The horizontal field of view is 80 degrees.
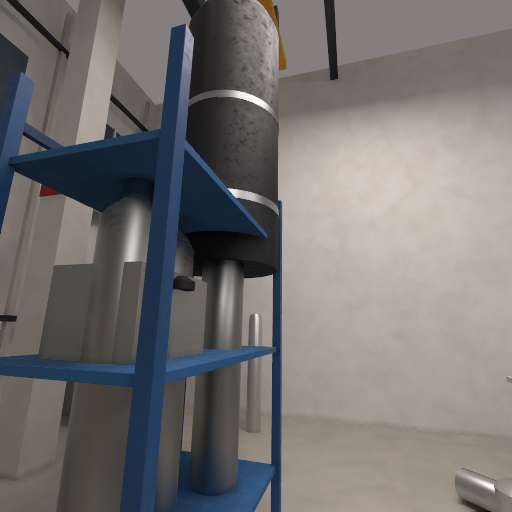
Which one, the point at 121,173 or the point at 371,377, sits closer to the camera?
the point at 121,173

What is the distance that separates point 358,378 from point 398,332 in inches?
29.68

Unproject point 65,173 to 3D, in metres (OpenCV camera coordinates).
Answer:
(-0.665, -0.288, 1.070)

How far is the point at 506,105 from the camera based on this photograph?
13.214ft

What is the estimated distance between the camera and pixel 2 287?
10.227 feet

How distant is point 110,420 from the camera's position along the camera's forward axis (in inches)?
33.43

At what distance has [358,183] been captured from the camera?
4362 millimetres

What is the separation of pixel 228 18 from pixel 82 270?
6.322 ft

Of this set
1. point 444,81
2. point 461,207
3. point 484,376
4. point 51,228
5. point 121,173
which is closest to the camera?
point 121,173

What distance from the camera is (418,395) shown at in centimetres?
357.9

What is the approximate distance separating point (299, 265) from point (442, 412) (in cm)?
238.2

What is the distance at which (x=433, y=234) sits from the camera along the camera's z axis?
3927mm

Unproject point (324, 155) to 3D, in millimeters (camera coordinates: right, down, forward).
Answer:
(1030, -1511, 4611)

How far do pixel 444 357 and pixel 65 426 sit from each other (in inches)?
171.21

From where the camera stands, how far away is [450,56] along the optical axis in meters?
4.398

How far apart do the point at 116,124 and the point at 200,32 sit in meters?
3.355

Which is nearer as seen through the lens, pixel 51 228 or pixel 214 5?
pixel 214 5

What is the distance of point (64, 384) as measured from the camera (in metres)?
2.572

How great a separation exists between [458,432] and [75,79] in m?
5.454

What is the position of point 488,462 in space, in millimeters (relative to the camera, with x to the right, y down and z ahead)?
(2023, 1797, 2669)

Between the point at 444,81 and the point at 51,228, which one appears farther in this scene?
the point at 444,81

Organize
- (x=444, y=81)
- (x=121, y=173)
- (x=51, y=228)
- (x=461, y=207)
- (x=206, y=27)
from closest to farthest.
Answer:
(x=121, y=173) → (x=206, y=27) → (x=51, y=228) → (x=461, y=207) → (x=444, y=81)

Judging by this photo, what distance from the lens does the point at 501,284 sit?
3.592m
